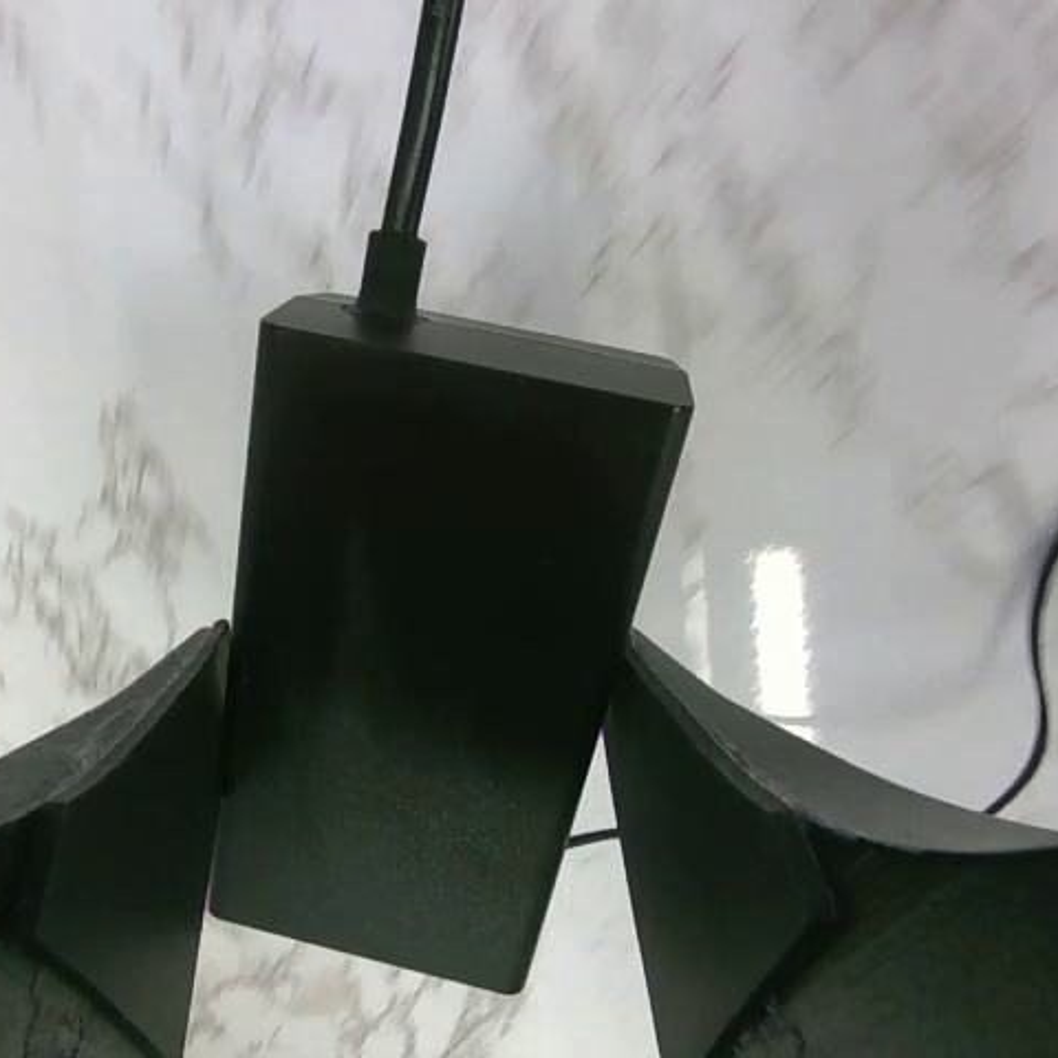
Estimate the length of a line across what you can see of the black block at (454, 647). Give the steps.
True span ≈ 5.7 cm
Opposite edges: (237, 600), (609, 681)
Apparent span = √((609 − 237)² + (681 − 600)²) = 381 px
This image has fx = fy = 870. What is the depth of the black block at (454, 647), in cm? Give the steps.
Depth = focal length × true span / apparent span = 870 × 5.7 / 381 = 13.0 cm
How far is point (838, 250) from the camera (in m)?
0.206
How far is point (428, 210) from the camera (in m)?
0.221
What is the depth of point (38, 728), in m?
0.262
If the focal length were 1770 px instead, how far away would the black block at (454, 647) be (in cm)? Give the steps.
Depth = focal length × true span / apparent span = 1770 × 5.7 / 381 = 26.5 cm
